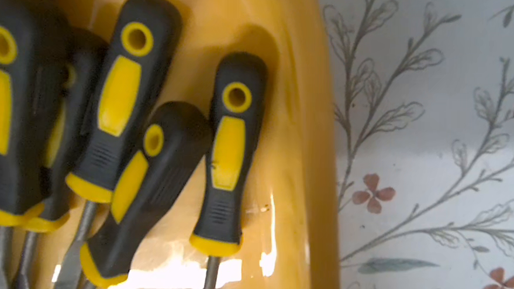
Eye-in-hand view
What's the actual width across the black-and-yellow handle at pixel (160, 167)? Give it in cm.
1.7 centimeters
